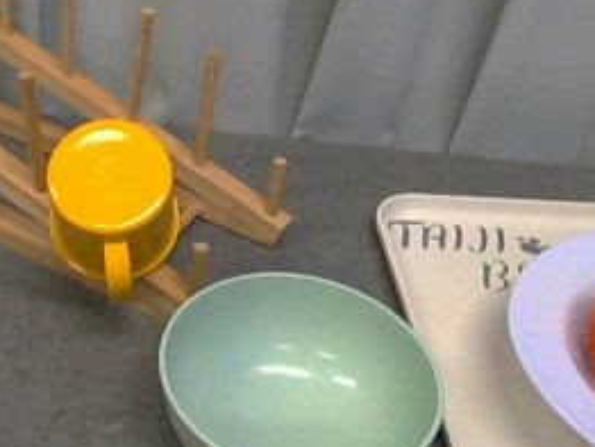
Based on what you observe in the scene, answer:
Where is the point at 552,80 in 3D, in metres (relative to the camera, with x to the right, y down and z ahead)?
(0.189, -0.109, 0.719)

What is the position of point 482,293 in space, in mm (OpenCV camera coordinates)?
(116, 44, 612)

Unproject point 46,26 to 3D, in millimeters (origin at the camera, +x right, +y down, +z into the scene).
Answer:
(-193, -153, 676)

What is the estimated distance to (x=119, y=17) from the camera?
66.9 cm

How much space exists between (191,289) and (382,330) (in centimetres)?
11.2

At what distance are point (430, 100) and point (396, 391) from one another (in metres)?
0.32

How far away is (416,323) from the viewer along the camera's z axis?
1.884ft

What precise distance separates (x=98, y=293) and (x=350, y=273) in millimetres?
167

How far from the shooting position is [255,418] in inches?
18.96

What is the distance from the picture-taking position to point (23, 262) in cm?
56.1

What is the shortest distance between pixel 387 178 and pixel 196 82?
16.3 cm

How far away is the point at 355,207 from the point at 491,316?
0.433ft

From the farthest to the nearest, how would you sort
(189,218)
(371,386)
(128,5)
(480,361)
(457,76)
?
(457,76) → (128,5) → (189,218) → (480,361) → (371,386)

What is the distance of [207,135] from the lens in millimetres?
608

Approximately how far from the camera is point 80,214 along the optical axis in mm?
457

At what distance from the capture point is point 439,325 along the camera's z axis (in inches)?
22.74

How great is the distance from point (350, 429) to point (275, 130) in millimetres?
313

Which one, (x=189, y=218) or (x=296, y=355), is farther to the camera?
(x=189, y=218)

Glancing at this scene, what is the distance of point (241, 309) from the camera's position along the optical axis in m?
0.49

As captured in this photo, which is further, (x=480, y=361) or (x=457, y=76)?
(x=457, y=76)

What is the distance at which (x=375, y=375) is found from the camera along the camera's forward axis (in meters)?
0.49

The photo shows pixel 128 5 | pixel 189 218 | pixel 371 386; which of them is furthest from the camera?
pixel 128 5

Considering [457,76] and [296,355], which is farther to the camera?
[457,76]
